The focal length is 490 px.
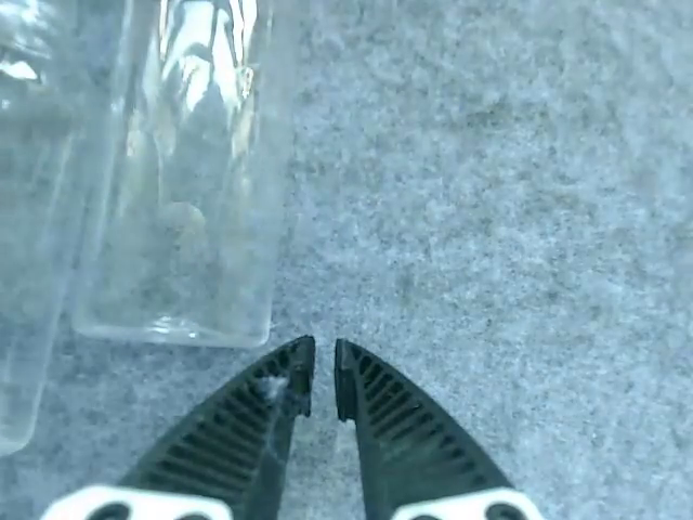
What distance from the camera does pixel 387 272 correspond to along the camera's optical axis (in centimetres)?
13.7

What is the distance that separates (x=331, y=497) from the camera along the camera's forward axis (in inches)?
5.08

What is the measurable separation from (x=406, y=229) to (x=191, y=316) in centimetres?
6.4

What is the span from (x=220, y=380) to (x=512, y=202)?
9.6cm

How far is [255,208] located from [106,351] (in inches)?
2.12

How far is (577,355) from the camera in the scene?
0.139 meters

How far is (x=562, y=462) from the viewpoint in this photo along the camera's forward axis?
0.444ft

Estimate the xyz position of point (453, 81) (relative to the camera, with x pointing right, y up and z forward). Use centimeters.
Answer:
(2.8, 5.3, 14.5)

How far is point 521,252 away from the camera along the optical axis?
141 mm

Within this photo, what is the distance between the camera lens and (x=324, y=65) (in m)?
0.143

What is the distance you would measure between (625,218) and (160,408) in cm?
14.1

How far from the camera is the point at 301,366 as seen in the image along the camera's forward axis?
0.107m

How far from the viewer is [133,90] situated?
0.449ft

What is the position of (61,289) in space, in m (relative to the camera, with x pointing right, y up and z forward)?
(-0.078, -0.008, 0.129)

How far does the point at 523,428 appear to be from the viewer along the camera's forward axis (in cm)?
13.6

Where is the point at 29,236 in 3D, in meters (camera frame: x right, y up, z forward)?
(-0.087, 0.006, 0.130)

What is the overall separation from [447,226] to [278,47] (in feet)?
0.235

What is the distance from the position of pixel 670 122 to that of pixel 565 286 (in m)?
0.062
